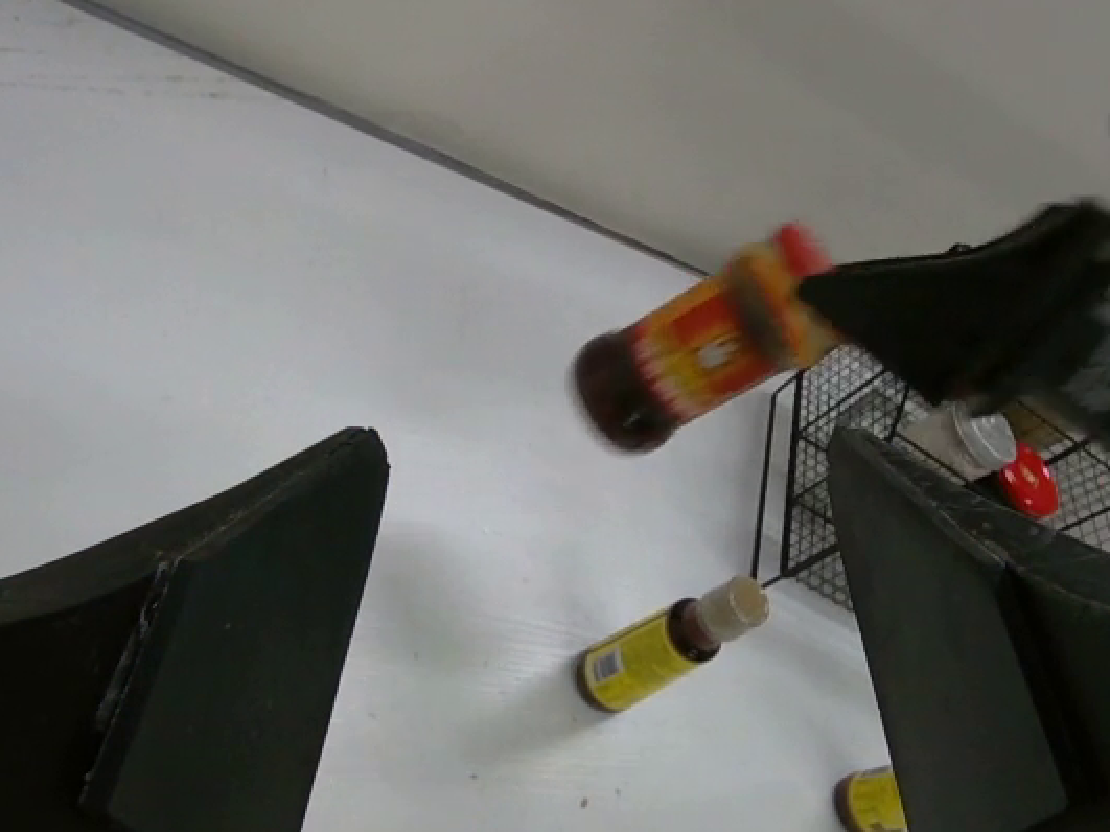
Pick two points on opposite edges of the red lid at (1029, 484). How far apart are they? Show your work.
Real size ≈ 4.6 cm
Edges: (1015, 461), (1047, 514)
Apparent size = sqrt((1047 - 1015)^2 + (514 - 461)^2) = 62 px
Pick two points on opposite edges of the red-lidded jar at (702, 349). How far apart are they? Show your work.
Real size ≈ 11.5 cm
Edges: (589, 415), (794, 297)
Apparent size = sqrt((794 - 589)^2 + (415 - 297)^2) = 237 px
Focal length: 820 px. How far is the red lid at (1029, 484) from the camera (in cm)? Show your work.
Depth = focal length * real size / apparent size = 820 * 4.6 / 62 = 60.8 cm
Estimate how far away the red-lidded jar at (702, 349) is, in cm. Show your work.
Depth = focal length * real size / apparent size = 820 * 11.5 / 237 = 39.8 cm
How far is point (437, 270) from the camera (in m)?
0.641
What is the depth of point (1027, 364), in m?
0.313
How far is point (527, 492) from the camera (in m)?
0.572
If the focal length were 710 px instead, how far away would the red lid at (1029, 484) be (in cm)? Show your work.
Depth = focal length * real size / apparent size = 710 * 4.6 / 62 = 52.7 cm
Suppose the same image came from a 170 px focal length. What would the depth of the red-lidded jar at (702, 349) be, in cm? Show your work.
Depth = focal length * real size / apparent size = 170 * 11.5 / 237 = 8.2 cm
